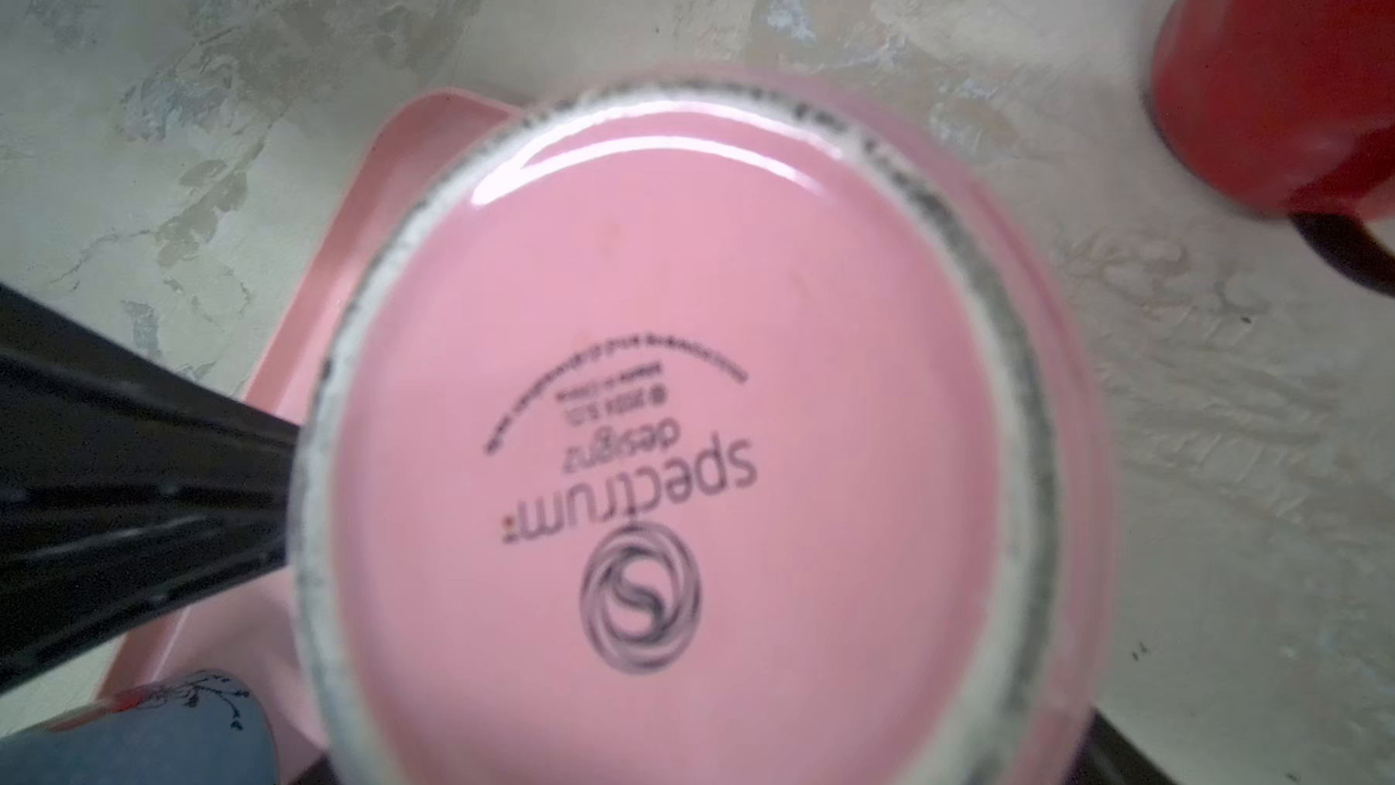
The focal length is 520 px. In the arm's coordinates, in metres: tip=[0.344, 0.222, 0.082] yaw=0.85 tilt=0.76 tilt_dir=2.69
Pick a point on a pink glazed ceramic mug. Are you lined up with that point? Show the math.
Pink glazed ceramic mug: at (704, 494)
Going straight down, the gripper lands at: (783, 572)
Gap right in the picture ≈ 0.011 m (measured parallel to the ground, though from here the point appears left of the landing spot)
Gap up in the picture ≈ 0.024 m
Picture right, in the arm's axes = (cos(yaw), sin(yaw)) = (cos(0.85), sin(0.85)) = (0.660, 0.751)
Picture up, in the arm's axes = (-sin(yaw), cos(yaw)) = (-0.751, 0.660)
Move = gap right × picture right + gap up × picture up = 0.011 × (0.660, 0.751) + 0.024 × (-0.751, 0.660) = (-0.011, 0.024) m
Target = tip + move = (0.344, 0.222) + (-0.011, 0.024) = (0.333, 0.246) m
Length of the move = √((-0.011)² + 0.024²) = 0.026 m
Lined up (within 0.02 m)? 0.026 ≥ 0.02, so no
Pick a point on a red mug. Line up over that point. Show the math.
Red mug: at (1318, 68)
Going straight down, the gripper lands at: (783, 572)
Gap right in the picture ≈ 0.120 m
Gap up in the picture ≈ 0.100 m
Picture right, in the arm's axes = (cos(yaw), sin(yaw)) = (cos(0.85), sin(0.85)) = (0.660, 0.751)
Picture up, in the arm's axes = (-sin(yaw), cos(yaw)) = (-0.751, 0.660)
Move = gap right × picture right + gap up × picture up = 0.120 × (0.660, 0.751) + 0.100 × (-0.751, 0.660) = (0.004, 0.156) m
Target = tip + move = (0.344, 0.222) + (0.004, 0.156) = (0.348, 0.378) m
Length of the move = √(0.004² + 0.156²) = 0.156 m
Lined up already (within 0.02 m)? 0.156 ≥ 0.02, so no
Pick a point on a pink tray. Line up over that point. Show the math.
Pink tray: at (229, 633)
Going straight down, the gripper lands at: (783, 572)
Gap right in the picture ≈ -0.211 m
Gap up in the picture ≈ -0.025 m
Picture right, in the arm's axes = (cos(yaw), sin(yaw)) = (cos(0.85), sin(0.85)) = (0.660, 0.751)
Picture up, in the arm's axes = (-sin(yaw), cos(yaw)) = (-0.751, 0.660)
Move = gap right × picture right + gap up × picture up = -0.211 × (0.660, 0.751) + (-0.025) × (-0.751, 0.660) = (-0.120, -0.175) m
Target = tip + move = (0.344, 0.222) + (-0.120, -0.175) = (0.224, 0.047) m
Length of the move = √((-0.120)² + (-0.175)²) = 0.212 m
Lined up already (within 0.02 m)? 0.212 ≥ 0.02, so no
